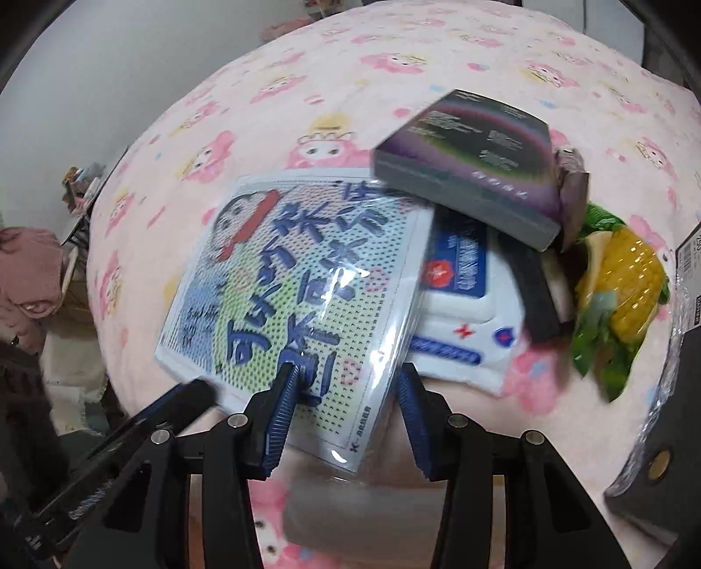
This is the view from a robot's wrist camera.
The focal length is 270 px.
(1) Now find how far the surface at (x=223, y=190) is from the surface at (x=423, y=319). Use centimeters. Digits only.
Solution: 21.2
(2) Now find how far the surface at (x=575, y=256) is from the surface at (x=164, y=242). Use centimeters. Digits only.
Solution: 33.4
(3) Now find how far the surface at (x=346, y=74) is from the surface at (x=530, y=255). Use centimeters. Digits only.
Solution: 31.7
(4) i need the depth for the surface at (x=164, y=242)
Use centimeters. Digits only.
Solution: 21.5
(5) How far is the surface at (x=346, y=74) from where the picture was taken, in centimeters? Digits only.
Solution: 25.9
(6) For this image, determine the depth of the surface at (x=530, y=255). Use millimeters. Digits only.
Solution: 117
